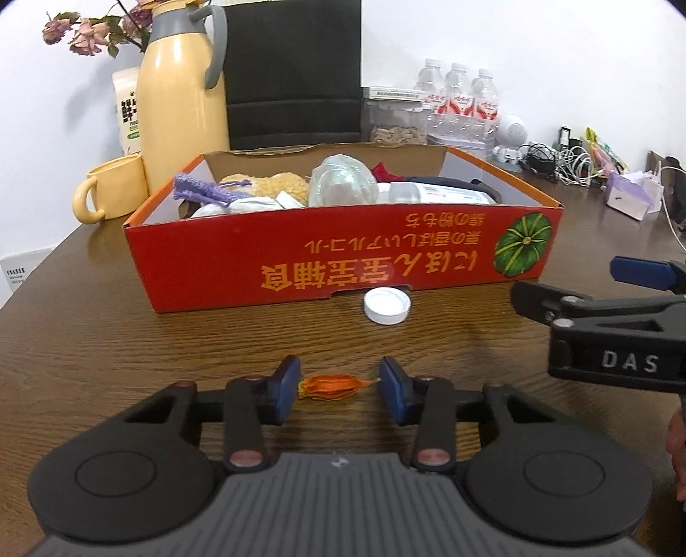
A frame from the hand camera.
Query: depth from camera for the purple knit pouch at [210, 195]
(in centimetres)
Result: 17.5 centimetres
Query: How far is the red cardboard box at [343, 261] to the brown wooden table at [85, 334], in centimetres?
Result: 20.5 centimetres
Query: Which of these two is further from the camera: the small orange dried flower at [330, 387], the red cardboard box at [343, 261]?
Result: The red cardboard box
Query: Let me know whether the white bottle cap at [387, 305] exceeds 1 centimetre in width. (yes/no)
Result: Yes
